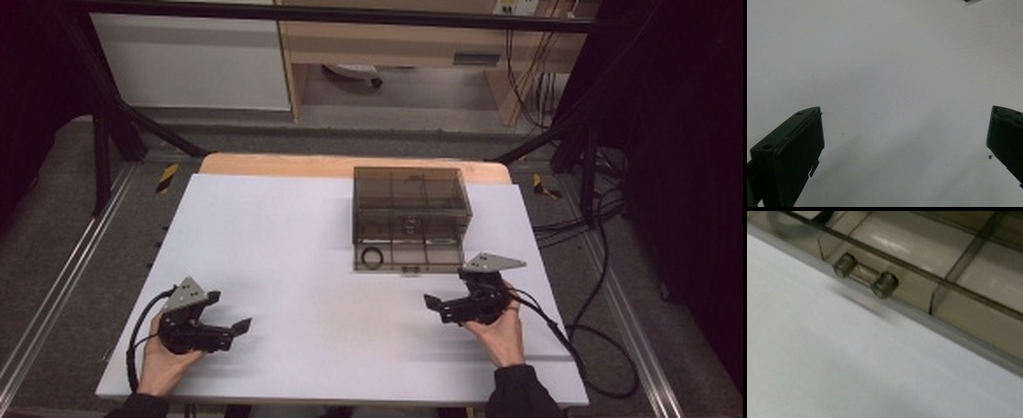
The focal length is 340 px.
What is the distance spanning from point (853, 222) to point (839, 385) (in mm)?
114

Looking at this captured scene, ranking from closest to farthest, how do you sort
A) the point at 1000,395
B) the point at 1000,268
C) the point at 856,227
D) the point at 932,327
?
the point at 1000,395 → the point at 932,327 → the point at 1000,268 → the point at 856,227

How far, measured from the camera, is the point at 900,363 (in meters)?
0.166

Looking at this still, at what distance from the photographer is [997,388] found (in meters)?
0.159

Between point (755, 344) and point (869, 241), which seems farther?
point (869, 241)

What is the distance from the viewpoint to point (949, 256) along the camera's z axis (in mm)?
206

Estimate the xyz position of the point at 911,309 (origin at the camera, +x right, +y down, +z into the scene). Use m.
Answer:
(0.013, -0.002, 0.185)

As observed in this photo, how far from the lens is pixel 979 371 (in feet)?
0.538

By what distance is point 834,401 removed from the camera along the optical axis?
0.153 meters

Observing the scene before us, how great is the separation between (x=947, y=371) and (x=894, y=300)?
0.158ft

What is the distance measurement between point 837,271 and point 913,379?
0.221 ft

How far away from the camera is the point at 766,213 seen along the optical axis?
0.201 metres

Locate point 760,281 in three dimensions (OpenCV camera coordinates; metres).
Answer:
(-0.075, -0.020, 0.197)

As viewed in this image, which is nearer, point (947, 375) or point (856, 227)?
point (947, 375)

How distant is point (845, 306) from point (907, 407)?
0.064m

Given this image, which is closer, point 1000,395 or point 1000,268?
point 1000,395

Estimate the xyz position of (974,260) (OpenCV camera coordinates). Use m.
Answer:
(0.049, -0.030, 0.204)

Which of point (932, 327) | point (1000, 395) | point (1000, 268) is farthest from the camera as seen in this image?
point (1000, 268)

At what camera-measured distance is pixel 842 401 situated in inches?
6.05

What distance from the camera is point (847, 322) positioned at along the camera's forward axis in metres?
0.180

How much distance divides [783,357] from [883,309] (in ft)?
0.189

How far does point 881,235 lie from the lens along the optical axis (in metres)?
0.217

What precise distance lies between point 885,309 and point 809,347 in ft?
0.147
